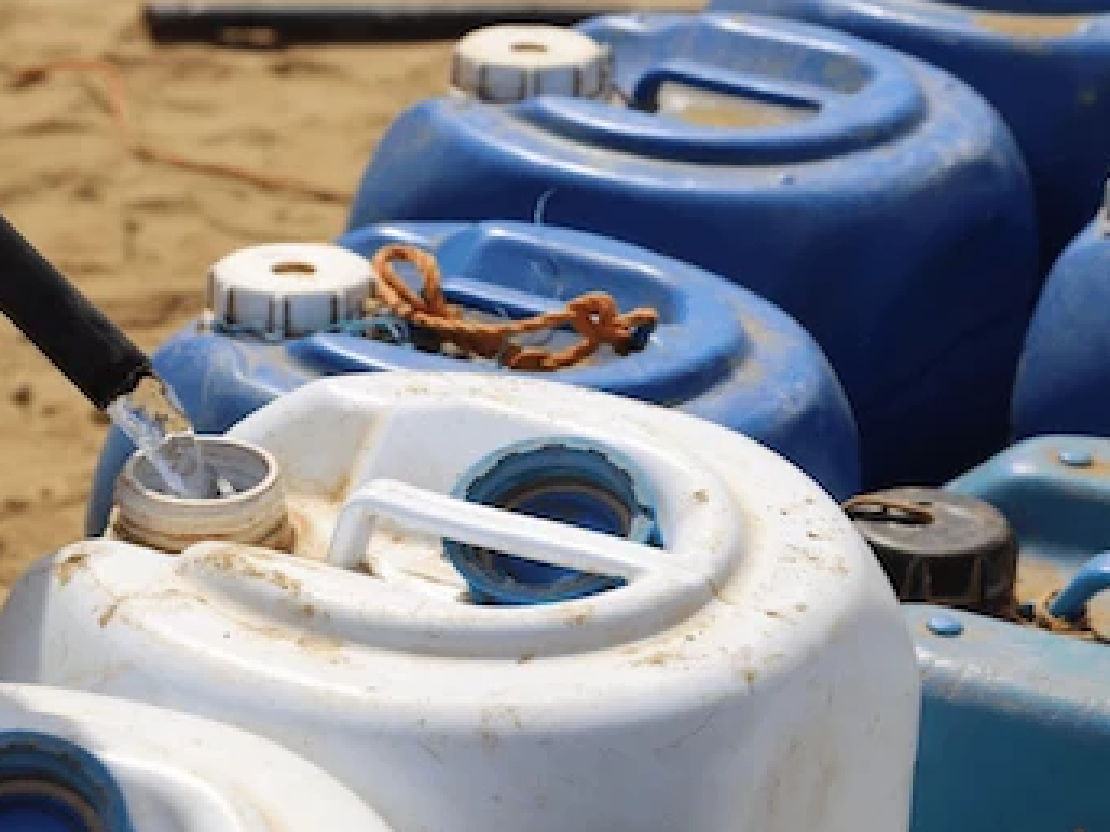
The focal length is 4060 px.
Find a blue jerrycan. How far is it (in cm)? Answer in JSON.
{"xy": [506, 283], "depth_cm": 166.0}
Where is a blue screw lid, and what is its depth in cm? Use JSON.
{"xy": [558, 500], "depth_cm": 135.7}
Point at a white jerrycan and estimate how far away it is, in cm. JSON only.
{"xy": [522, 652], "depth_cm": 126.3}
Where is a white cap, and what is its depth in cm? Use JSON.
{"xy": [289, 289], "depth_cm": 158.8}
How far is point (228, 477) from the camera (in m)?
1.37
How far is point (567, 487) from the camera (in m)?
1.35
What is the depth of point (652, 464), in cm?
135.3
